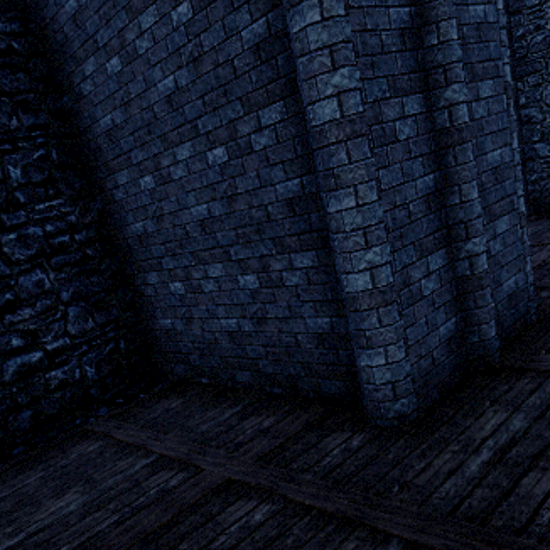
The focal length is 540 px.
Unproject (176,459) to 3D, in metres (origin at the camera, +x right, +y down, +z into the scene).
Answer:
(-1.08, 2.00, 5.51)

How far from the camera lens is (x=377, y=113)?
17.0ft

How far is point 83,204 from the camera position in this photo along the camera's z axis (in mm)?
8277

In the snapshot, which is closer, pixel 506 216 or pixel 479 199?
pixel 479 199

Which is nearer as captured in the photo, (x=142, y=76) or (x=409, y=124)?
(x=409, y=124)

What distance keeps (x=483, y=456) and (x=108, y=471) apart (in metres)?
3.74

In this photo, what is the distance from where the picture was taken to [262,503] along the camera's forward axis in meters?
4.41

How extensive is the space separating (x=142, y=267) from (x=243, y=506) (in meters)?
4.67

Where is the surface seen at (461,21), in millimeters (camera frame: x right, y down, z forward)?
(1812, -2511, 6331)

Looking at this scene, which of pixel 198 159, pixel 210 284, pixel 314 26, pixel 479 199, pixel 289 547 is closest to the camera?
pixel 289 547

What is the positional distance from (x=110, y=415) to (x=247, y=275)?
2879 mm

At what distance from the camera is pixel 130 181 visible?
774 cm

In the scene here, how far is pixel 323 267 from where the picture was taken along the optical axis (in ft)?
19.3

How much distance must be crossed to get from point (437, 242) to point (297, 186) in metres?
1.52

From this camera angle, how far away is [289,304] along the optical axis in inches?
250

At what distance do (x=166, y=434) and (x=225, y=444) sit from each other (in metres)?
1.00

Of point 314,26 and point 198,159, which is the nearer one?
point 314,26

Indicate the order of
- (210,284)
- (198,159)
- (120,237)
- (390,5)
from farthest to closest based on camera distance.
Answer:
1. (120,237)
2. (210,284)
3. (198,159)
4. (390,5)

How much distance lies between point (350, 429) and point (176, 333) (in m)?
3.51

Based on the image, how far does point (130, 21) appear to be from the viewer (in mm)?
6806

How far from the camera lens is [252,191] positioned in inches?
246

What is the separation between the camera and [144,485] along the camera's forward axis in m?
5.11

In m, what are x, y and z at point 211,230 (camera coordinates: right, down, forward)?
(-0.84, -0.52, 6.88)
